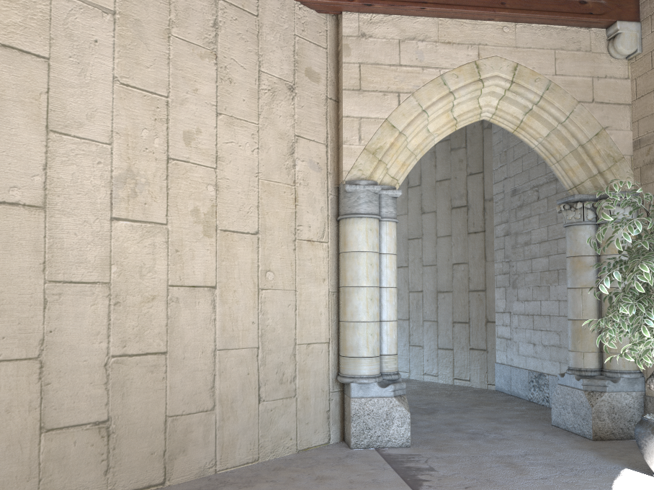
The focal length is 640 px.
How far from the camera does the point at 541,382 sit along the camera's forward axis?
588 cm

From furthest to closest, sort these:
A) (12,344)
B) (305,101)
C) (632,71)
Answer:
(632,71) → (305,101) → (12,344)

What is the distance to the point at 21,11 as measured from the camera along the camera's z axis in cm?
285

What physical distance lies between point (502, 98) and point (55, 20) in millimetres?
3026

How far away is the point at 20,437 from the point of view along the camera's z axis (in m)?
2.71

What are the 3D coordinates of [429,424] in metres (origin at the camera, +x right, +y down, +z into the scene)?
(0.80, 1.40, 4.92)

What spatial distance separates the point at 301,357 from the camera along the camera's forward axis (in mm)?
4080

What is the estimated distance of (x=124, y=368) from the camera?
10.2ft

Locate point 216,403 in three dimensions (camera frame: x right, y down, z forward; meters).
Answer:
(-0.62, 0.88, 3.53)

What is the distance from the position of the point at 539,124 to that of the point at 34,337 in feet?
12.0

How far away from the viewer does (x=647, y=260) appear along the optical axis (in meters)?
3.33

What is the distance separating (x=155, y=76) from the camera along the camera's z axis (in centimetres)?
337

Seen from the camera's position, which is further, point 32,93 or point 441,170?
point 441,170

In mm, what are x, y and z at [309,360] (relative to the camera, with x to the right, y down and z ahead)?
(-115, 757, 4137)

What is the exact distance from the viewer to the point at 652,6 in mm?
4460

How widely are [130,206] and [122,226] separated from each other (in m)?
0.12

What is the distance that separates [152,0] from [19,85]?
0.92 m

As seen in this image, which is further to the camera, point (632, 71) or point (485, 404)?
point (485, 404)

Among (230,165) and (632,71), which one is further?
(632,71)

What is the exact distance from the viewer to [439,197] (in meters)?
7.79

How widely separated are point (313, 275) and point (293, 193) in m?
0.56

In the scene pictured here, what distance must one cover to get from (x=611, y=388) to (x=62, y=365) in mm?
3527

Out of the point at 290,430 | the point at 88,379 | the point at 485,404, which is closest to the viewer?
the point at 88,379
